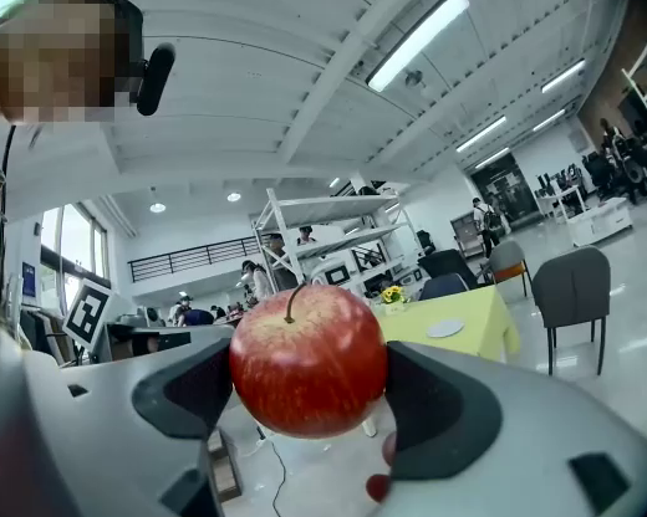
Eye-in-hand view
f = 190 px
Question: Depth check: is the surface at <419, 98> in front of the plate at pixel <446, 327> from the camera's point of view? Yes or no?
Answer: No.

